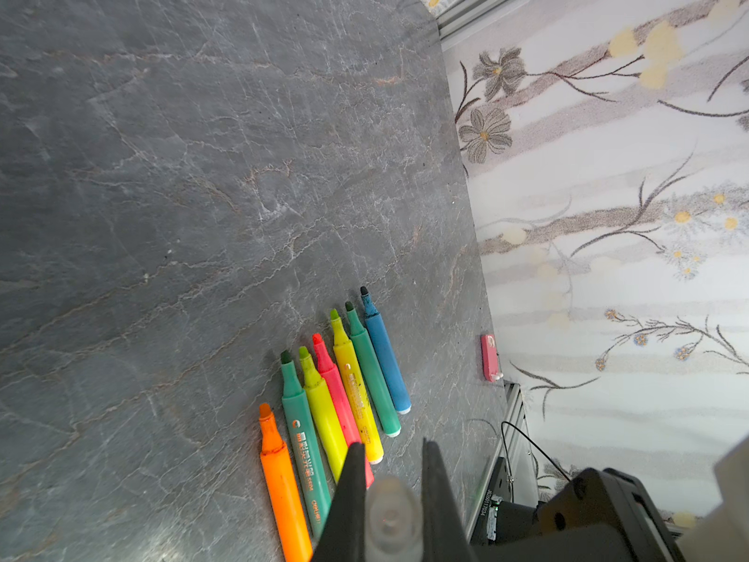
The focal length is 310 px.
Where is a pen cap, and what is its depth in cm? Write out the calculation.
Location: (392, 502)
Edge pixels: (365, 518), (422, 518)
Size in the image = 422 - 365 = 57 px
Physical size: about 1.2 cm
Depth = focal length * physical size / size in the image = 310 * 1.2 / 57 = 6.5 cm
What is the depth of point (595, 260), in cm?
59.5
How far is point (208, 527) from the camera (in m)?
0.16
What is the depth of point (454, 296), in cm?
46.7
